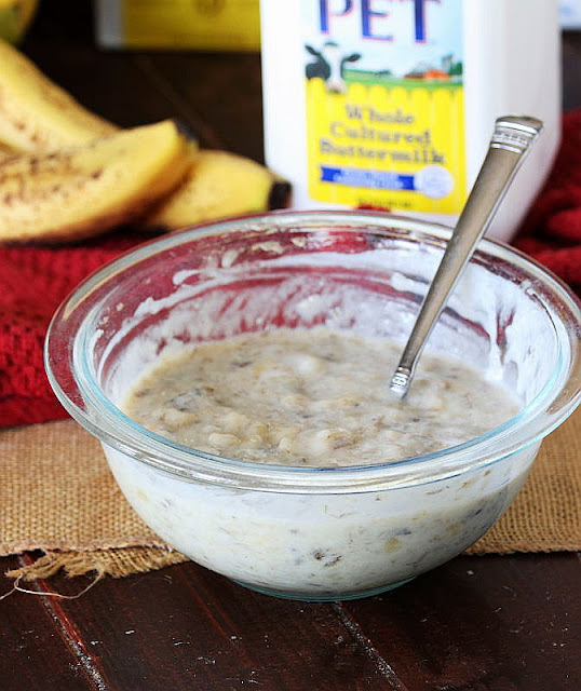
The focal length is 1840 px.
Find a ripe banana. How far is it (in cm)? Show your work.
Position in the image: (219, 191)
Endpoints: (144, 219), (286, 183)
Size in the image = sqrt((286 - 144)^2 + (219 - 183)^2) = 146 px
True size: about 6.8 cm
Depth = focal length * true size / size in the image = 1840 * 6.8 / 146 = 85.7 cm
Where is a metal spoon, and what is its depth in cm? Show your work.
Position in the image: (468, 232)
Endpoints: (394, 392), (524, 118)
Size in the image = sqrt((524 - 394)^2 + (392 - 118)^2) = 303 px
True size: about 11.1 cm
Depth = focal length * true size / size in the image = 1840 * 11.1 / 303 = 67.4 cm
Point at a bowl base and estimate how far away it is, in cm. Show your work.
Position in the image: (322, 594)
Endpoints: (233, 581), (413, 579)
Size in the image = sqrt((413 - 233)^2 + (581 - 579)^2) = 180 px
True size: about 6.2 cm
Depth = focal length * true size / size in the image = 1840 * 6.2 / 180 = 63.4 cm
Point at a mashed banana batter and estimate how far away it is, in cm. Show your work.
Position in the image: (313, 398)
Endpoints: (129, 395), (517, 408)
Size in the image = sqrt((517 - 129)^2 + (408 - 395)^2) = 388 px
True size: about 14.2 cm
Depth = focal length * true size / size in the image = 1840 * 14.2 / 388 = 67.3 cm
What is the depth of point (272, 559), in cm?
60.9
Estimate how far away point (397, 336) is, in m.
0.738
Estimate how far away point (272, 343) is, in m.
0.725
